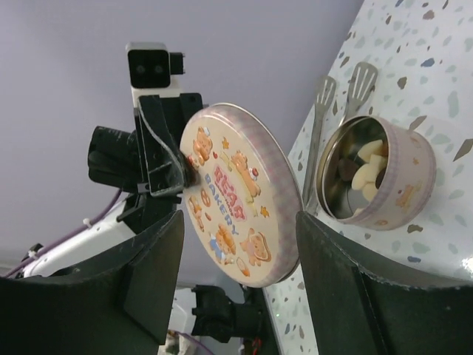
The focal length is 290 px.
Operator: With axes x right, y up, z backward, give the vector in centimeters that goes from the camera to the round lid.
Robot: (0.1, -1.3, -17.6)
